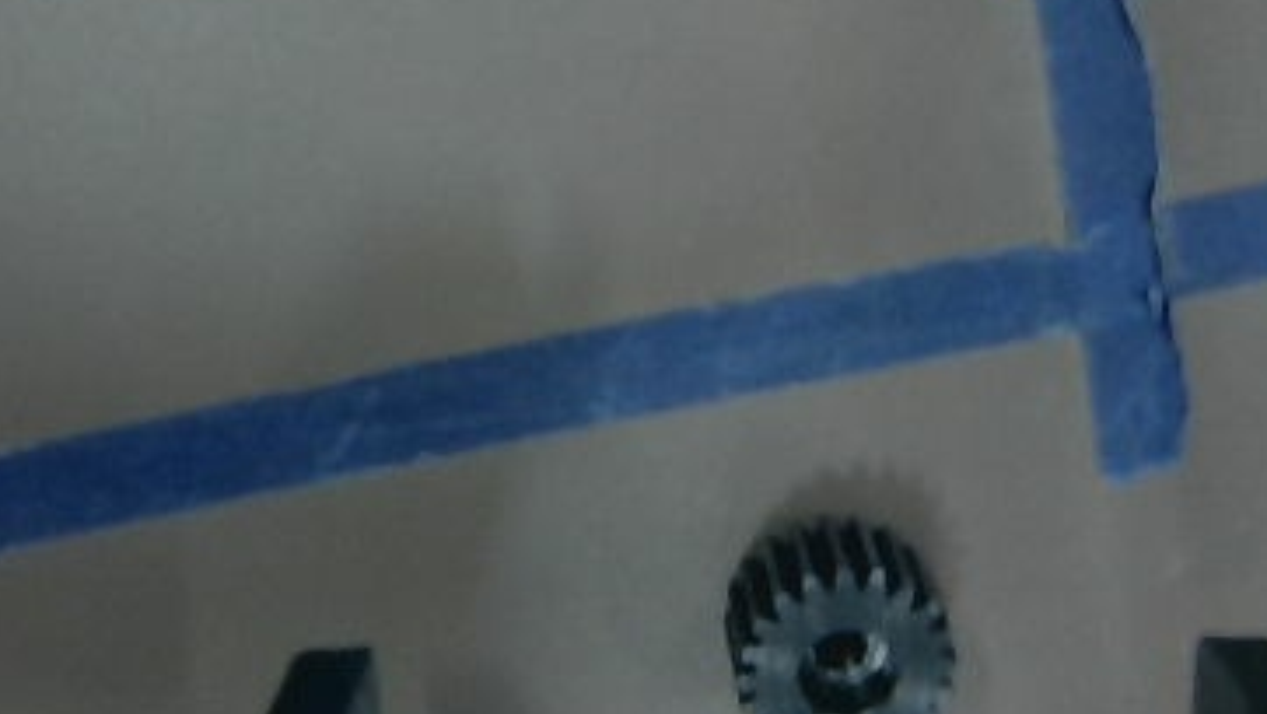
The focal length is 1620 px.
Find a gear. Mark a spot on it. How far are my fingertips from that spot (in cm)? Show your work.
Where the fingertips would meet: at (779, 704), depth: about 16.0 cm
Gear: at (841, 656), depth: about 16.1 cm
Ahead = object depth - fingertip depth = 16.1 - 16.0 = 0.1 cm
Right of the fingertips: about 0.6 cm
Down from the fingertips: about -0.4 cm
Straight-line distance = sqrt(ahead^2 + right^2 + down^2) = sqrt(0.1^2 + 0.6^2 + (-0.4)^2) = 0.7 cm
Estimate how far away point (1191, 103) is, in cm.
15.7
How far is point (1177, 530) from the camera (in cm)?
16.7
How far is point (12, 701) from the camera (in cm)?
16.3
